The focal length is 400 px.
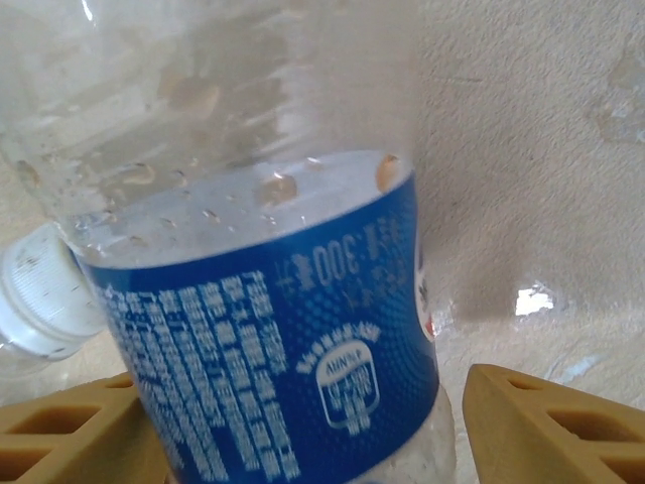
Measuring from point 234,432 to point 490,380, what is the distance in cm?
5.2

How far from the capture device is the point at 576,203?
9.2cm

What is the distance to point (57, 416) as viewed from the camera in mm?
71

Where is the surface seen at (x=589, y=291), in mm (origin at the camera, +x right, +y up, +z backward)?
(67, -13, -99)

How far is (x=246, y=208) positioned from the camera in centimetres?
5.9

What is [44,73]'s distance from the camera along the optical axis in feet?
0.34

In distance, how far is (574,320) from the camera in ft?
0.33

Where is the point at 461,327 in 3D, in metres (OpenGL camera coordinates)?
(0.038, -0.024, -0.108)

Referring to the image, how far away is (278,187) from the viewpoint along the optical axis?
61 millimetres

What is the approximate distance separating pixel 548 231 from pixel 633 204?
1.8 cm

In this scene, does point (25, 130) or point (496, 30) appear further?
point (25, 130)

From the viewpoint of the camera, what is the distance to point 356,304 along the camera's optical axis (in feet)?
0.21

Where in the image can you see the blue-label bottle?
(272, 343)

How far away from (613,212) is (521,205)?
2.0 cm

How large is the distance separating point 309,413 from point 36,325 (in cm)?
6.8

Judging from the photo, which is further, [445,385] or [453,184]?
[445,385]

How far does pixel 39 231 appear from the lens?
0.312ft

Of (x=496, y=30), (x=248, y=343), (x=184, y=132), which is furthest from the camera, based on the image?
(x=184, y=132)
